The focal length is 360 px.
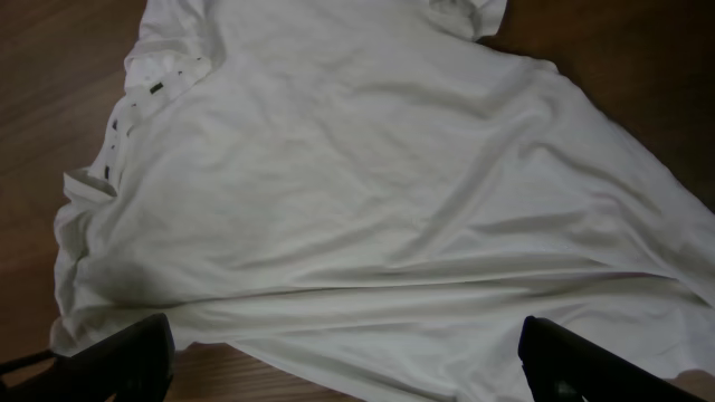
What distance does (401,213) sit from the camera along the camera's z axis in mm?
333

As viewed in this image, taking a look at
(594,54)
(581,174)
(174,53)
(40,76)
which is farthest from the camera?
(40,76)

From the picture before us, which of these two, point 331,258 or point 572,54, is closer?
point 572,54

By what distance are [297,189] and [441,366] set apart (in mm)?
234

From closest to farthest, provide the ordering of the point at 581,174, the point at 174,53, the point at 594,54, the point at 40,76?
the point at 594,54
the point at 581,174
the point at 174,53
the point at 40,76

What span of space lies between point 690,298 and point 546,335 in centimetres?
33.3

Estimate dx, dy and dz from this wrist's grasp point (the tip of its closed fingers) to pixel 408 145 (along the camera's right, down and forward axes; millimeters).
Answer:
(47, -82, 220)

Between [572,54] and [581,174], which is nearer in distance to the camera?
[572,54]

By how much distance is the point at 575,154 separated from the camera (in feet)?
0.956

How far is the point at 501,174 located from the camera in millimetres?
307

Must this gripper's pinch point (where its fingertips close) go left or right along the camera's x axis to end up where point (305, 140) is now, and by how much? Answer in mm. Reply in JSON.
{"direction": "left", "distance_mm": 44}

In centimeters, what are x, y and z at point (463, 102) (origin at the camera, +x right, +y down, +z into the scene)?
(8.9, -8.0, 29.7)

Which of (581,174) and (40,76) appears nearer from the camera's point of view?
(581,174)

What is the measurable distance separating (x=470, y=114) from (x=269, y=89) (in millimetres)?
174

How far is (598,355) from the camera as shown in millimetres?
70

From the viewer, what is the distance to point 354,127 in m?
0.318

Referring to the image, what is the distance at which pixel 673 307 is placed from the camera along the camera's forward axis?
31.2 cm

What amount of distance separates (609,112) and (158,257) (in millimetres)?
448

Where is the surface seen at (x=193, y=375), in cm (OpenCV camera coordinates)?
(-19.5, 21.4, 43.6)

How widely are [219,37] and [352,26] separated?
118 millimetres

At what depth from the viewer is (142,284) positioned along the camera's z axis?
1.329 feet

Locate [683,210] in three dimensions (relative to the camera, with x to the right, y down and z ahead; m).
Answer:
(0.267, 0.009, 0.291)

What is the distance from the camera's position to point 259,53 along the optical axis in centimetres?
31.2

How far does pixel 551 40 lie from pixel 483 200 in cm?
13.4

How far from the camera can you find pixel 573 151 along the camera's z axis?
0.955 ft

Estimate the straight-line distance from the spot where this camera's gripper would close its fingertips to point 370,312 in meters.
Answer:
0.280

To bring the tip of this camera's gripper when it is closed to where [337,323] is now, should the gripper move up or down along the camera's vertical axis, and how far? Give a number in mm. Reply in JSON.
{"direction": "down", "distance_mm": 92}
